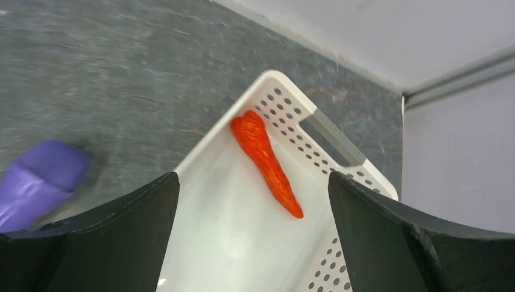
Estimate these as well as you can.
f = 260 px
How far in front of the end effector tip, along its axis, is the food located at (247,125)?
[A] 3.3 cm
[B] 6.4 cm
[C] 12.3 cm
C
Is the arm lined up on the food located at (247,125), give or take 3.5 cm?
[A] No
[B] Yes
A
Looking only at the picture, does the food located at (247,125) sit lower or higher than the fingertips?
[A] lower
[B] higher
B
